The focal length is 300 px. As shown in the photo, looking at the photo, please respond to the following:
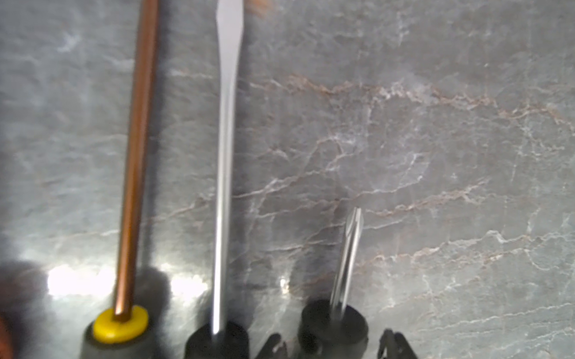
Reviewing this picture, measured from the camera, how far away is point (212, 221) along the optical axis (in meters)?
0.103

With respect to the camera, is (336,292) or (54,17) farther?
(336,292)

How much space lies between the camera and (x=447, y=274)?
0.404 feet

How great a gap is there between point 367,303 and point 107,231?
0.096 meters

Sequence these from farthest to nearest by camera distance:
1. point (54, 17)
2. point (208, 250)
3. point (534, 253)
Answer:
point (534, 253), point (208, 250), point (54, 17)

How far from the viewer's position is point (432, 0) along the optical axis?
92 millimetres

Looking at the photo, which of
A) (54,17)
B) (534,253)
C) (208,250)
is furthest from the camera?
(534,253)

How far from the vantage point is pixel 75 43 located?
0.086 meters

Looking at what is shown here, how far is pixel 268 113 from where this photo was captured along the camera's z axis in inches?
3.78

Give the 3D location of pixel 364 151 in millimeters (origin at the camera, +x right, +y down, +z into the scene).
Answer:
(28, -9, 103)

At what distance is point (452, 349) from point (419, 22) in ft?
0.460

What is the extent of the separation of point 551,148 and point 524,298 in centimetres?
7.3

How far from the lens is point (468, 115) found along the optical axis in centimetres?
10.4

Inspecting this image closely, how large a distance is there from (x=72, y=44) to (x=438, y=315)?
0.525ft

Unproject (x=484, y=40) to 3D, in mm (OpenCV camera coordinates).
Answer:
(70, -47, 98)

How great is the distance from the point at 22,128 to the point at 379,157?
0.103 m

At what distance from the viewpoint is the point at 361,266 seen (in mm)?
116

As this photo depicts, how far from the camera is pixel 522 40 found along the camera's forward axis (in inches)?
3.91

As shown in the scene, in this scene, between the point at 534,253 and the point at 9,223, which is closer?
the point at 9,223

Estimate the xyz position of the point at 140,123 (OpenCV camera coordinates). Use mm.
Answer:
(-38, -14, 87)

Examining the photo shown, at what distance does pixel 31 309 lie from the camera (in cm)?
10.3

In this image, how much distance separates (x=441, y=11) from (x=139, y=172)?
10.5 cm

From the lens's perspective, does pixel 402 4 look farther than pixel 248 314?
No
